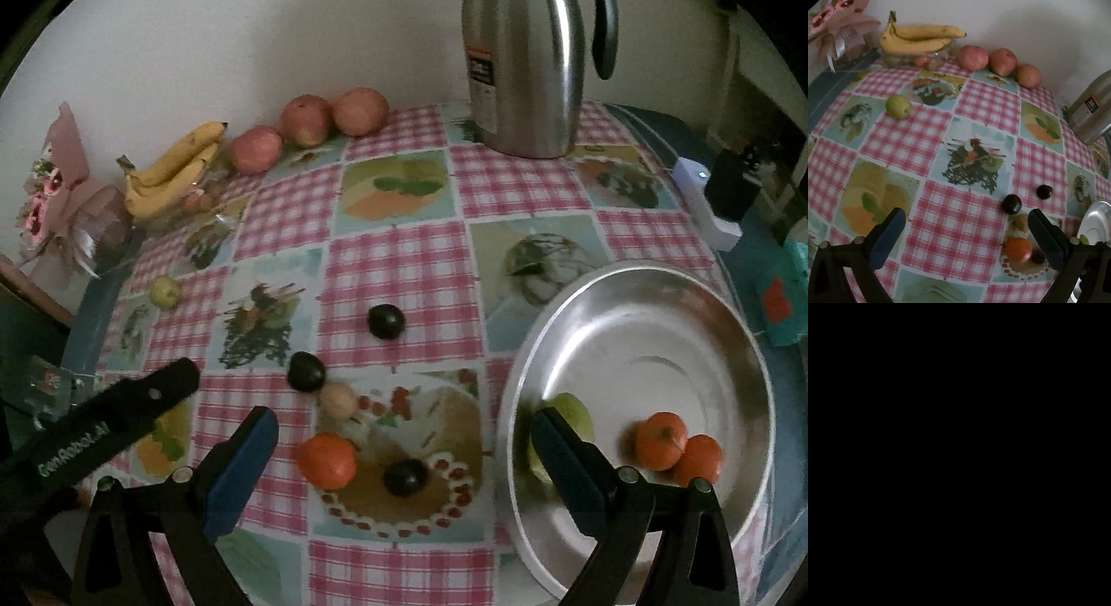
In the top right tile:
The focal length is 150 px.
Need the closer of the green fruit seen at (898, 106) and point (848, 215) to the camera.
point (848, 215)
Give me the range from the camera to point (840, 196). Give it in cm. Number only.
16.1
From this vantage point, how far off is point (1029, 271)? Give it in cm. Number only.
14.7
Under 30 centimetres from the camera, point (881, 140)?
yes
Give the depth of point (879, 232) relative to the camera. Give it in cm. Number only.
6.8
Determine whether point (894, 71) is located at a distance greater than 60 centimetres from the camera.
no
